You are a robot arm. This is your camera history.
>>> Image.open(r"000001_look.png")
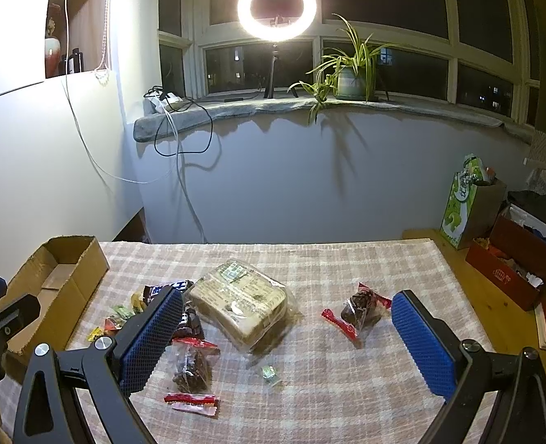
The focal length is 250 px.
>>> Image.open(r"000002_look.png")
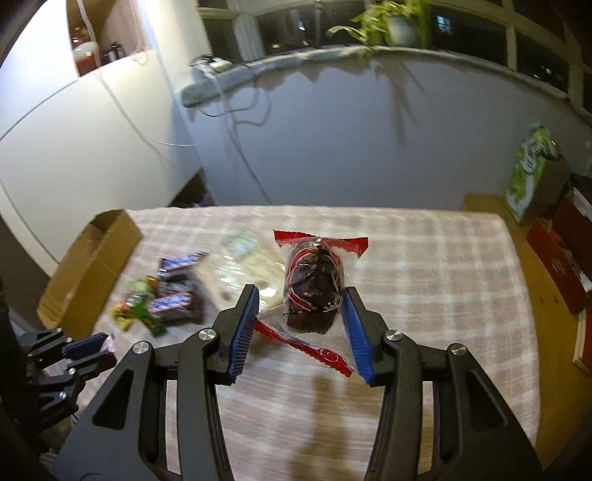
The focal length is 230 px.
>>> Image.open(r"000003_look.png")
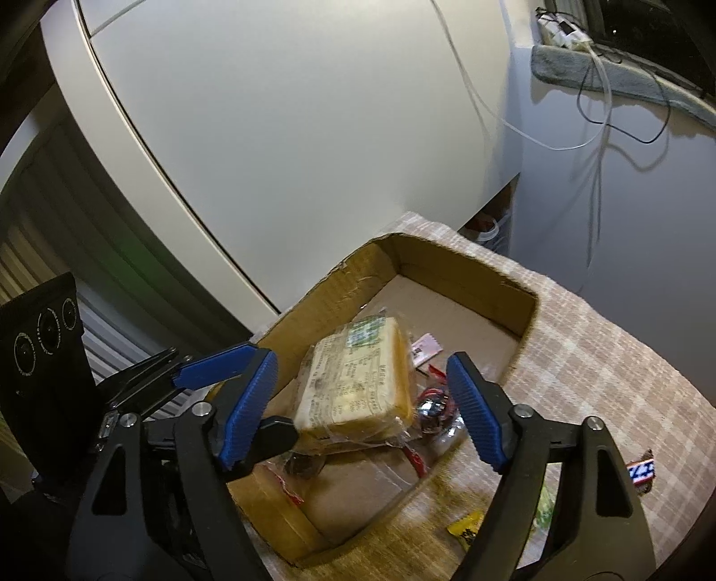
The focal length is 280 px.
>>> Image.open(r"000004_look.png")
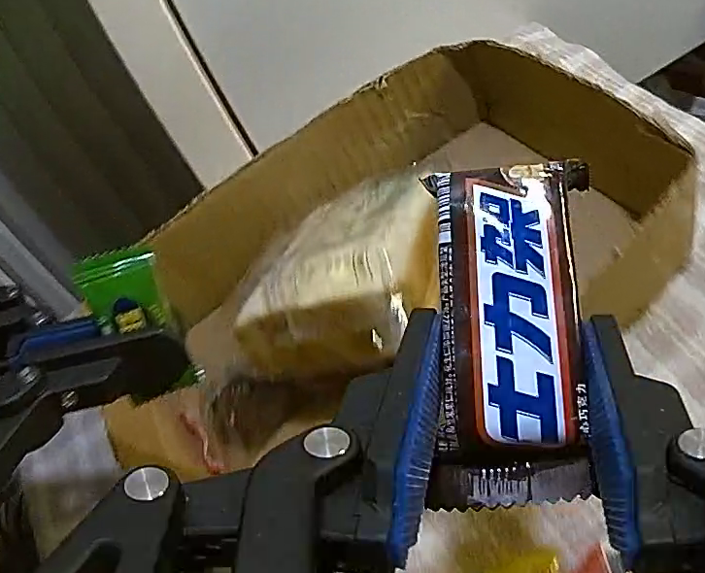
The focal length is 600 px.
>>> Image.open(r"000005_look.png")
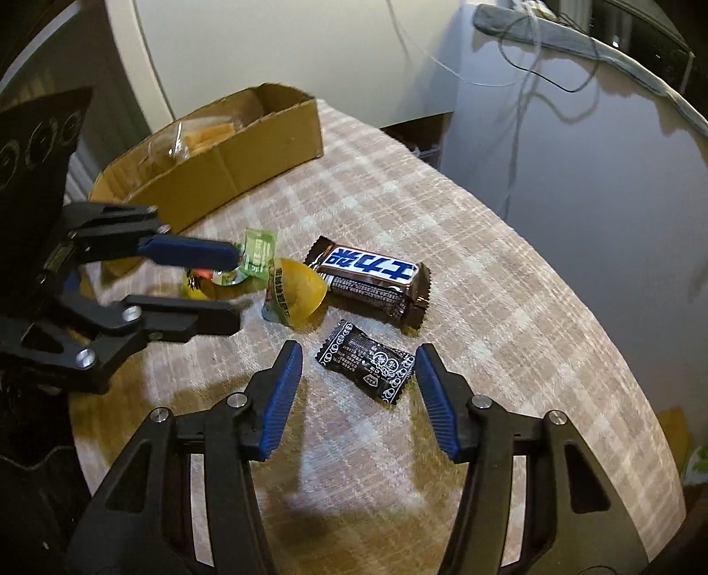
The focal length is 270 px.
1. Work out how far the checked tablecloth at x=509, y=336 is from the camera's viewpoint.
Approx. 0.143 m
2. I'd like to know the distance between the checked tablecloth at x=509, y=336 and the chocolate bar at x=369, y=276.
Approx. 0.092 m
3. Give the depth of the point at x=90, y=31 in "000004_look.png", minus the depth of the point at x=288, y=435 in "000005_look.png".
0.293 m
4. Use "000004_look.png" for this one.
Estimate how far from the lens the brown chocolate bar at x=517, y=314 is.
Approx. 0.111 m
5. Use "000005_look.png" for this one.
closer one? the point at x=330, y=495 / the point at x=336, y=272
The point at x=330, y=495
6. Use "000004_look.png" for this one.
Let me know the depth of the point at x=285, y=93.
Approx. 0.383 m
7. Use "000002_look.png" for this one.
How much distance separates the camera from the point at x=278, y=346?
Approx. 0.192 m
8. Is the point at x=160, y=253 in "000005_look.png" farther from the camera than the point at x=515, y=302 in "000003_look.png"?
Nope
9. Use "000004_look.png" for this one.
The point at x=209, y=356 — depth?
Approx. 0.296 m
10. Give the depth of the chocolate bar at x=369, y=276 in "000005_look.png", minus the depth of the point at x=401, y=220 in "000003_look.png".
-0.217 m
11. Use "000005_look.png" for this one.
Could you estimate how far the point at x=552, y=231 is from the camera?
Approx. 0.495 m
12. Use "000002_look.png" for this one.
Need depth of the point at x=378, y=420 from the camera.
Approx. 0.126 m
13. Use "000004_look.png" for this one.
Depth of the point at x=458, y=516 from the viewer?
Approx. 0.226 m
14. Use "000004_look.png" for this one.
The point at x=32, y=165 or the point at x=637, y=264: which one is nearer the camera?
The point at x=637, y=264
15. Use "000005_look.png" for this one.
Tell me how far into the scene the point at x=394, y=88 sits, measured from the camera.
Approx. 0.472 m
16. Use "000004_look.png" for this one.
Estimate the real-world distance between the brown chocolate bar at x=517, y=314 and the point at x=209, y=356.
Approx. 0.215 m
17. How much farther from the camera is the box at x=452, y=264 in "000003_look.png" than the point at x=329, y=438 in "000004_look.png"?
0.144 m
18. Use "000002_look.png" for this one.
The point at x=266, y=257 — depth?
Approx. 0.217 m
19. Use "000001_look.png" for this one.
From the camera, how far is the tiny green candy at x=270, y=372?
Approx. 0.235 m
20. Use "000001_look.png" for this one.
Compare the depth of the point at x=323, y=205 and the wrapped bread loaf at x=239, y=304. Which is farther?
The point at x=323, y=205
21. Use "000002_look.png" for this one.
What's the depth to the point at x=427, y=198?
Approx. 0.661 m
